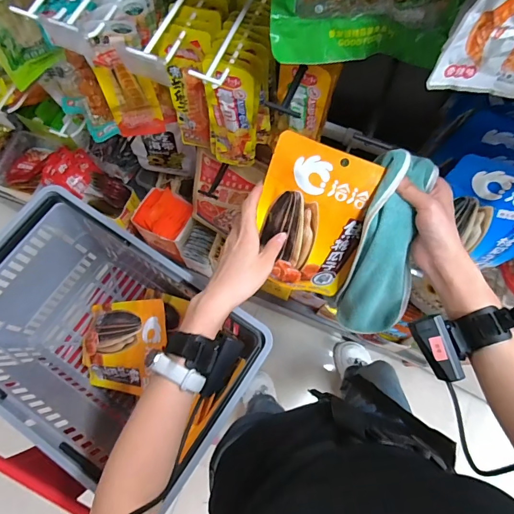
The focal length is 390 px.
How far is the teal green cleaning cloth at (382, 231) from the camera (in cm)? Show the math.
Edge pixels: (414, 155), (361, 334)
Real size ≈ 22.9 cm
Size in pixels = sqrt((414 - 361)^2 + (334 - 155)^2) = 187 px
Depth = focal length * real size / size in pixels = 390 * 22.9 / 187 = 47.8 cm
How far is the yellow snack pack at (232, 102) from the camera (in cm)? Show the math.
Edge pixels: (241, 52), (241, 166)
Real size ≈ 17.3 cm
Size in pixels = 166 - 52 = 114 px
Depth = focal length * real size / size in pixels = 390 * 17.3 / 114 = 59.2 cm
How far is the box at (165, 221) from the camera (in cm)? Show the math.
Edge pixels: (131, 219), (180, 252)
Real size ≈ 16.0 cm
Size in pixels = sqrt((180 - 131)^2 + (252 - 219)^2) = 59 px
Depth = focal length * real size / size in pixels = 390 * 16.0 / 59 = 105.8 cm
